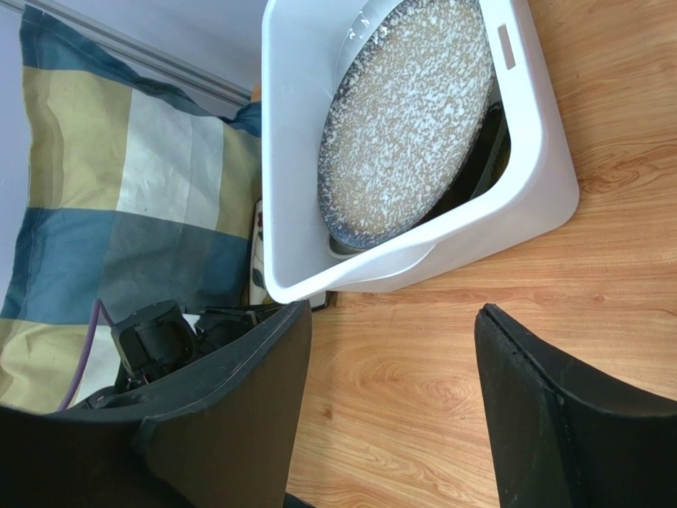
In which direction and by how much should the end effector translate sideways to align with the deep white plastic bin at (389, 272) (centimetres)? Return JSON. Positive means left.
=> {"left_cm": 0.2}
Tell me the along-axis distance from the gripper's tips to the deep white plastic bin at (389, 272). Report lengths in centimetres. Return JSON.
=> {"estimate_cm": 15.9}
